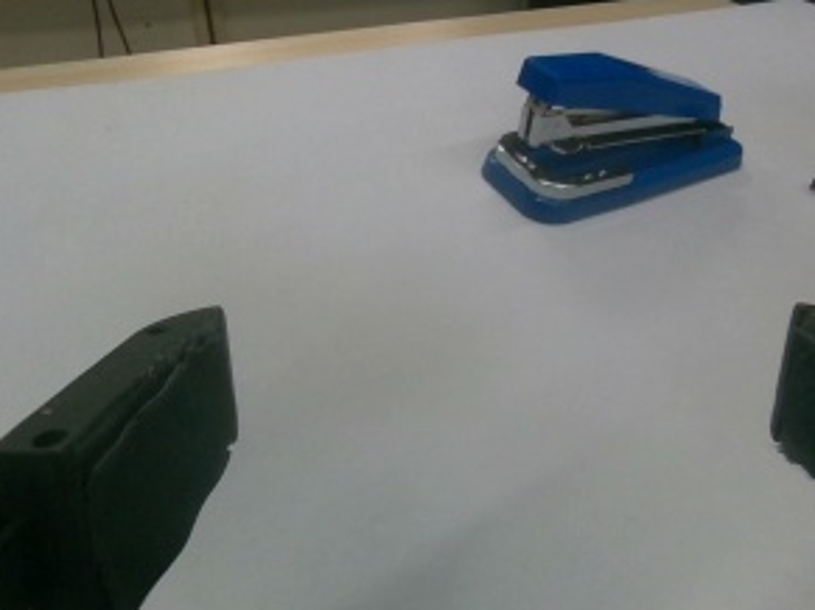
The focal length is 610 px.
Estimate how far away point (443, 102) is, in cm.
34.7
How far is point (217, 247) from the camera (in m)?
0.234
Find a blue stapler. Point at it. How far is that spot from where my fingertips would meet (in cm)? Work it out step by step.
Where the fingertips would meet: pixel (495, 328), depth ≈ 11.2 cm
Blue stapler: pixel (623, 135), depth ≈ 27.5 cm
Ahead = object depth − fingertip depth = 27.5 − 11.2 = 16.3 cm
Right of the fingertips ≈ 7.4 cm
Down from the fingertips ≈ -7.8 cm
Straight-line distance = √(ahead² + right² + down²) = √(16.3² + 7.4² + (-7.8)²) = 19.5 cm
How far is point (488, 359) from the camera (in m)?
0.199
